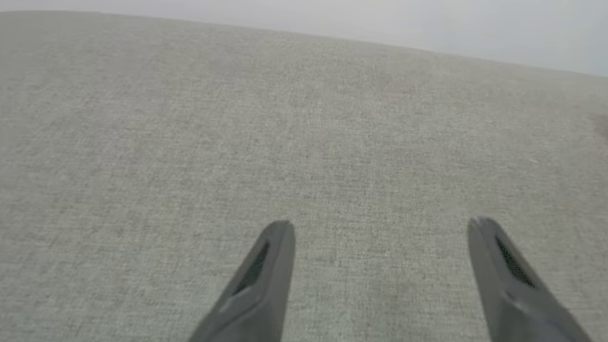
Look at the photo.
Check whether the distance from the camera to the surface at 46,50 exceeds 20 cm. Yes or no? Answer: yes
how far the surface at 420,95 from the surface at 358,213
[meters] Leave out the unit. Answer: 0.122
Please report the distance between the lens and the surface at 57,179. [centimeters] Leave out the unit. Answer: 21.8
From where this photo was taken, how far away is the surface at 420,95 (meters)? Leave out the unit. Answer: 0.284
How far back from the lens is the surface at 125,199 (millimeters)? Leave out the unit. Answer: 207
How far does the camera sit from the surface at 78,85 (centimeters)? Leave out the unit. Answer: 28.5
